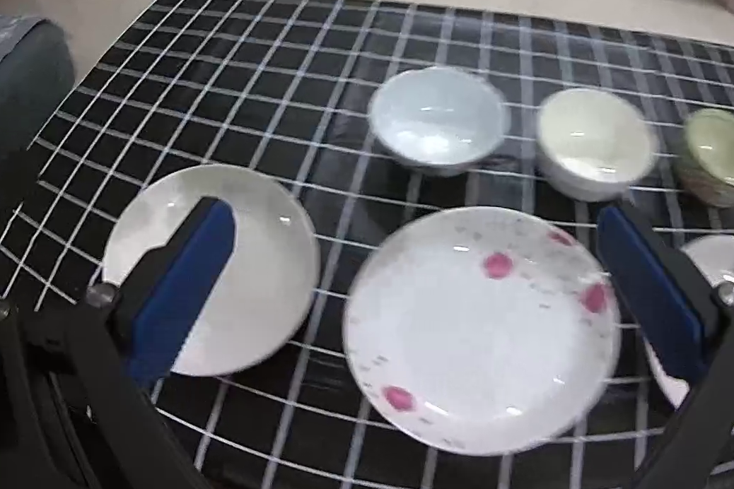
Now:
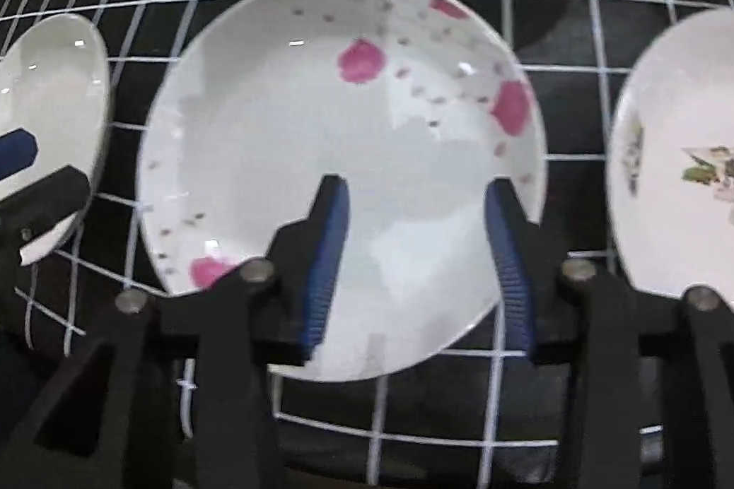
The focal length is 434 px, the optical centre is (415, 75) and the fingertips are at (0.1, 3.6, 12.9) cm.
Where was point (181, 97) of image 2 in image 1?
[377, 276]
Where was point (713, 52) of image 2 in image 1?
[707, 262]
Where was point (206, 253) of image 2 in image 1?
[390, 384]
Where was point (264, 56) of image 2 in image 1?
[434, 254]
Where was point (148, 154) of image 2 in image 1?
[351, 314]
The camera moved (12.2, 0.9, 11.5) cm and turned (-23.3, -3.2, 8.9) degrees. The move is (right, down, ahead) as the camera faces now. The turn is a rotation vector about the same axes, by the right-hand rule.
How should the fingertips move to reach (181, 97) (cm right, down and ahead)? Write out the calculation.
Same point in image 1: (377, 276)
Lens distortion: too large to triangulate
Estimated depth ≈ 19.8 cm
Right of the camera ≈ -11.9 cm
Down from the camera ≈ 1.1 cm
From the fingertips = (right, down, depth) − fingertips = (-11.9, 1.1, 19.8) − (0.1, 3.6, 12.9) = (-12.0, -2.5, 6.9) cm
Between the fingers? no
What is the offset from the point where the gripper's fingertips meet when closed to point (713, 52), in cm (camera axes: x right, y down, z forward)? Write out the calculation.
Same point in image 1: (707, 262)
Lens distortion: too large to triangulate
Estimated depth ≈ 18.7 cm
Right of the camera ≈ 15.6 cm
Down from the camera ≈ -1.2 cm
From the fingertips = (right, down, depth) − fingertips = (15.6, -1.2, 18.7) − (0.1, 3.6, 12.9) = (15.5, -4.8, 5.8) cm
Between the fingers? no
